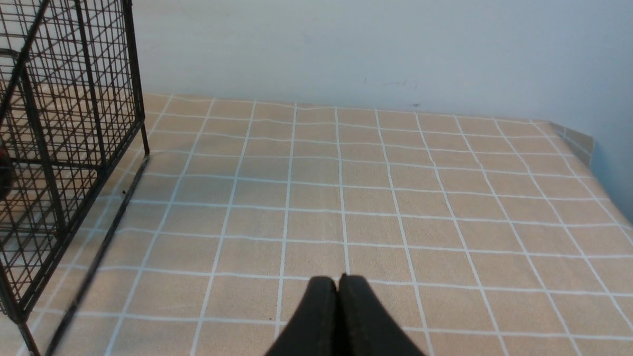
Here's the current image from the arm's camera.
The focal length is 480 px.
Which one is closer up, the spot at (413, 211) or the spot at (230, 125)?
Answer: the spot at (413, 211)
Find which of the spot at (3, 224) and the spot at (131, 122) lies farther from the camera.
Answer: the spot at (131, 122)
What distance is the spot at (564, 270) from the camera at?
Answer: 16.5 inches
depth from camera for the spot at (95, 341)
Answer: 12.4 inches
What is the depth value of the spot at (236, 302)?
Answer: 14.0 inches
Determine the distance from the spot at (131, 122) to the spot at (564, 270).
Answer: 17.2 inches
